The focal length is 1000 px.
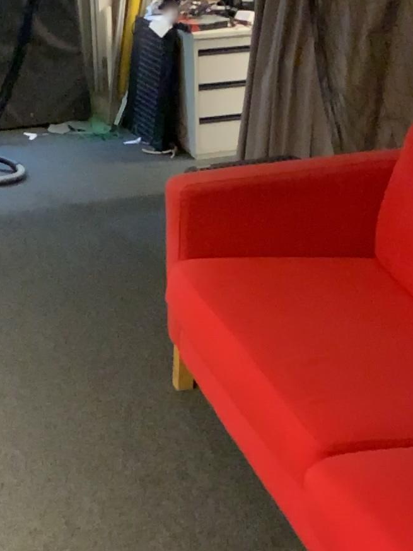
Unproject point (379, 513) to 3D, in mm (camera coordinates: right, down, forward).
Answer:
(294, 404, 1694)

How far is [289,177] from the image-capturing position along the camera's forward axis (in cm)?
269

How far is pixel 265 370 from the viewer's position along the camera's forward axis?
83.5 inches

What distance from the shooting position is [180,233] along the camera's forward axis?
2636mm

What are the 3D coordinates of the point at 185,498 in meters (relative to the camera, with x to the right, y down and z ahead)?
(-0.05, 0.54, 2.42)

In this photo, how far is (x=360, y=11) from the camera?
3472mm

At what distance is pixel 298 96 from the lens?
3805mm

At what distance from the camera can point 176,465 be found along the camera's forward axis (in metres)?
2.54

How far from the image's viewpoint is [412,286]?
257 centimetres

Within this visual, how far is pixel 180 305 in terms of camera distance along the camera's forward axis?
98.7 inches

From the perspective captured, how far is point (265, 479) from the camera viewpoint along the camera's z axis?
2.07 metres
